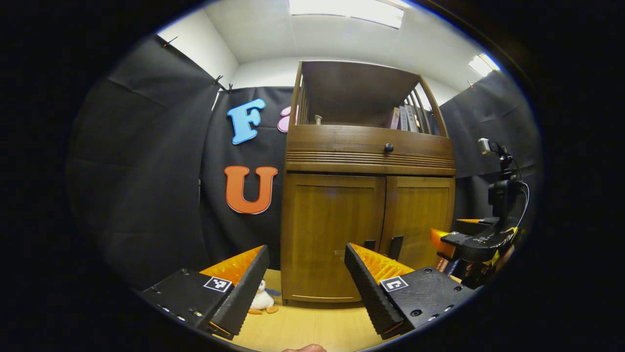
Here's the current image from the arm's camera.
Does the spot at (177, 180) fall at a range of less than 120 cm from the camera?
Yes.
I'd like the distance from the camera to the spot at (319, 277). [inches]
14.7 in.
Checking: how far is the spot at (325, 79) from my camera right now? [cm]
59.0 cm.
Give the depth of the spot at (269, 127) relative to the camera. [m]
0.848 m.
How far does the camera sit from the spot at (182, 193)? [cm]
58.2 cm.
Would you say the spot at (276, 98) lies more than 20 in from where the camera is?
Yes.
